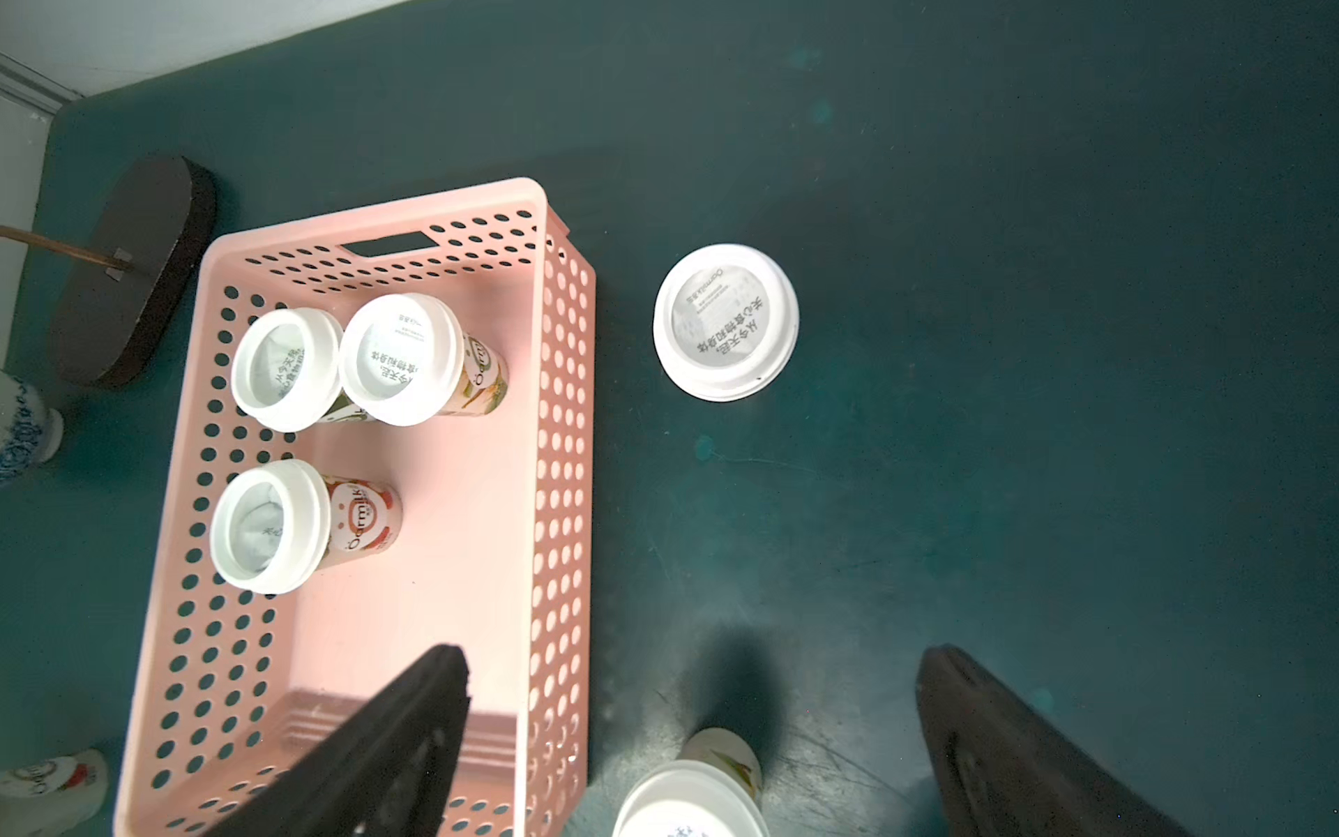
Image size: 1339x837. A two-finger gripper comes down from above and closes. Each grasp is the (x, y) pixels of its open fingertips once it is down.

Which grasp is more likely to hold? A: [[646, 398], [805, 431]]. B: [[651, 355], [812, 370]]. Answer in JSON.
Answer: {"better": "B", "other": "slips"}

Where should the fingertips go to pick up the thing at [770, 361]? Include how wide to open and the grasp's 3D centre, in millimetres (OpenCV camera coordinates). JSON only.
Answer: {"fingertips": [[656, 376], [810, 300]], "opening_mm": 90, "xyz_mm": [28, -36, 254]}

